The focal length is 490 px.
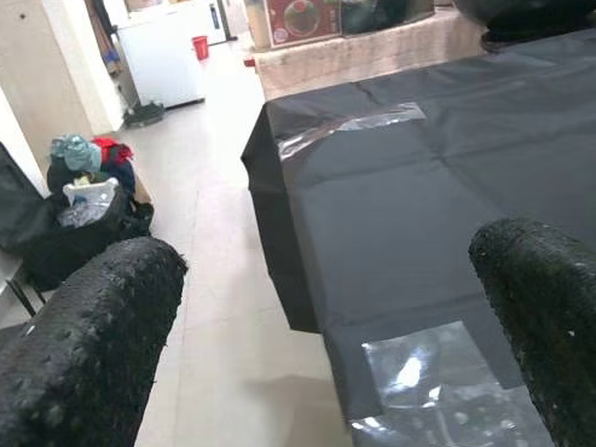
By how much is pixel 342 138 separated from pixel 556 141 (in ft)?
0.70

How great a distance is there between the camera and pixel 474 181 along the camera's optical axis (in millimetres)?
407

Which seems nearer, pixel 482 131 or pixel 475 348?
pixel 475 348

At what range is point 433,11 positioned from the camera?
1266 millimetres

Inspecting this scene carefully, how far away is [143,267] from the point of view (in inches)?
3.34

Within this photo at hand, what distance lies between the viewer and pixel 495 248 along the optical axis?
9.3 cm

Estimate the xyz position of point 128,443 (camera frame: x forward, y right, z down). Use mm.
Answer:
(77, -26, 34)

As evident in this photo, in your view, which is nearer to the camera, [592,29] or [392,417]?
[392,417]

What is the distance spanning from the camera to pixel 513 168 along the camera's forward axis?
0.41 m

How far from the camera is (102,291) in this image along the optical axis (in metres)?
0.07

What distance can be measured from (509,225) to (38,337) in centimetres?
8.2

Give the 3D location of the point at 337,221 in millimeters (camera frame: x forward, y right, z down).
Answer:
(397, 32, -2)

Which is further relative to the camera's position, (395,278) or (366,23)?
(366,23)

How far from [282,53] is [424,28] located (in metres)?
0.36

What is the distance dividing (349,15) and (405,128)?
29.99 inches

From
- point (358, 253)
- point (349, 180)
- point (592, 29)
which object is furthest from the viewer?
point (592, 29)

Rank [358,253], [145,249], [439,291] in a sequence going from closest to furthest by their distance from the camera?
1. [145,249]
2. [439,291]
3. [358,253]

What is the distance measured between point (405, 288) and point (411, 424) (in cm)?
9.8

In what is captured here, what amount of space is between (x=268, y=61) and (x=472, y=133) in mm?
795

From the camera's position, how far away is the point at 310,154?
0.53m

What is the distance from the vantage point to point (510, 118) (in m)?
0.51

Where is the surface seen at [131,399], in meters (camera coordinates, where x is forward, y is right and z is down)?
(0.077, -0.026, 0.027)

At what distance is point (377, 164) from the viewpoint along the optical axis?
0.47 m
